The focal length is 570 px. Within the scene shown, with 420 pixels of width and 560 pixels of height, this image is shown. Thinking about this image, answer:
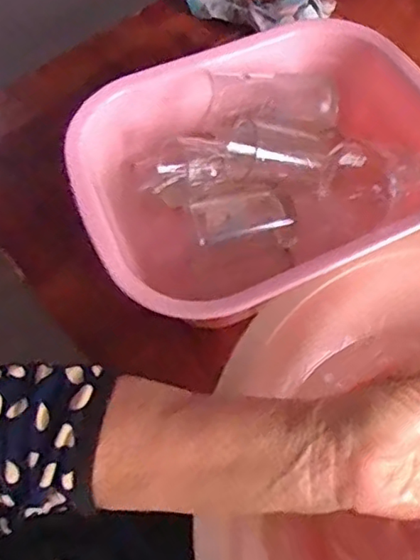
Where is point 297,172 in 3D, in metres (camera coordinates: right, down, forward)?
(0.079, -0.098, 0.500)

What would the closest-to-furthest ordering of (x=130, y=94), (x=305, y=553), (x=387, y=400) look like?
1. (x=387, y=400)
2. (x=305, y=553)
3. (x=130, y=94)

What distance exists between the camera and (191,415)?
32.7 cm

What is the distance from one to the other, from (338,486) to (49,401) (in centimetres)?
15.6

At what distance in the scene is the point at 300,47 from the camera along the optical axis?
0.501 meters

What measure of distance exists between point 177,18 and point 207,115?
231 millimetres

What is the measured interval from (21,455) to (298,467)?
142mm

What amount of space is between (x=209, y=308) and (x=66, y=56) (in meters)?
0.465

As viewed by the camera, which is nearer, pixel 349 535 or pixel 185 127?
pixel 349 535

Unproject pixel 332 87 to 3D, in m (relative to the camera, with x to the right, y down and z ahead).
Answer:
(0.115, -0.181, 0.503)

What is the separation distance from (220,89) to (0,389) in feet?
1.042

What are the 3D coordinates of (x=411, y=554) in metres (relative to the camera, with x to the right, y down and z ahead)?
(0.137, 0.177, 0.416)

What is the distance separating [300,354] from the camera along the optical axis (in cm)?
42.6

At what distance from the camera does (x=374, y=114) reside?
51.1 centimetres

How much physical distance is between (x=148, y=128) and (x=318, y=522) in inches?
13.62

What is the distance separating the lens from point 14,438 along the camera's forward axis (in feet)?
1.074

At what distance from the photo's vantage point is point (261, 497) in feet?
1.040

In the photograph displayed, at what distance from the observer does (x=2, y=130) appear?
2.113 ft

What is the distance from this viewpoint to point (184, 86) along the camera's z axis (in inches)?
19.88

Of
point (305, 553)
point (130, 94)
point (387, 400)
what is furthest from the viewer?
point (130, 94)

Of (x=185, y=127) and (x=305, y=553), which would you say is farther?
(x=185, y=127)

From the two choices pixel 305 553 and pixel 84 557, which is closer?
pixel 305 553

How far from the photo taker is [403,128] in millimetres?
506
